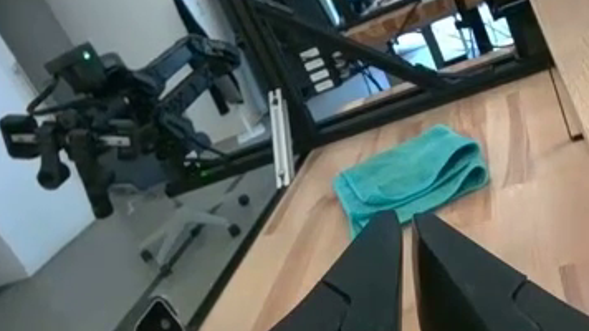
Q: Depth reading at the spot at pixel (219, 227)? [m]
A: 2.92 m
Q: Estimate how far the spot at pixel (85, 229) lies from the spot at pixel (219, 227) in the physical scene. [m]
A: 1.56 m
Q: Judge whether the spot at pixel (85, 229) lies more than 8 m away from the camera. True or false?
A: false
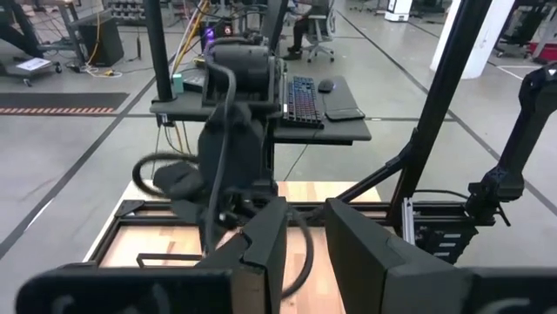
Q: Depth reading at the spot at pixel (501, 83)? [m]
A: 3.95 m
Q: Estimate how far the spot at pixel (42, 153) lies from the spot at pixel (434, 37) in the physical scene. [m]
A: 6.15 m
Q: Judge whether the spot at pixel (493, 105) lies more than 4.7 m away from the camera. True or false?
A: false
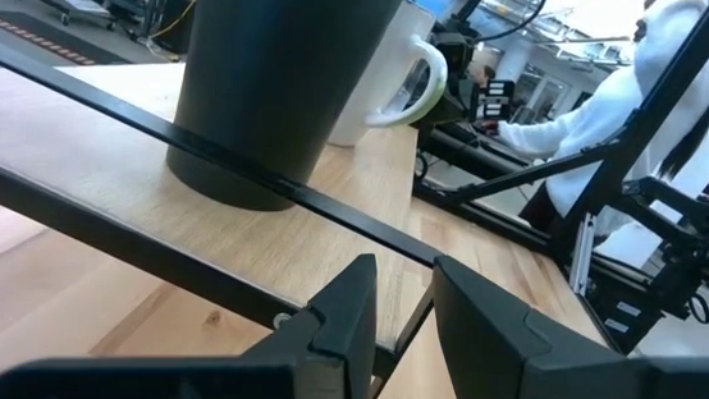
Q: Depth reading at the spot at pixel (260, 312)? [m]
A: 0.14 m
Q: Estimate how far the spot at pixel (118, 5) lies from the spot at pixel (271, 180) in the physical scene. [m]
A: 4.48 m
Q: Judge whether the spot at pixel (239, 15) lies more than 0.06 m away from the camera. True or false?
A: true
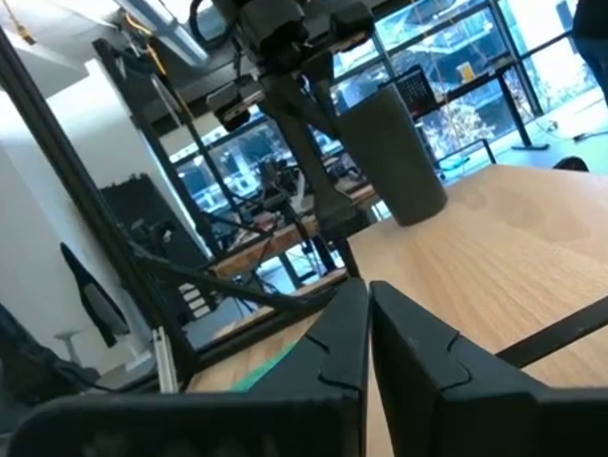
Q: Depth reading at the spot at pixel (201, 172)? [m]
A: 4.43 m
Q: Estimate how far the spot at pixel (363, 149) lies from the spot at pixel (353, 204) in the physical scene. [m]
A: 0.32 m
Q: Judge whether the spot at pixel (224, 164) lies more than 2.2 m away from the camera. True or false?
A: true
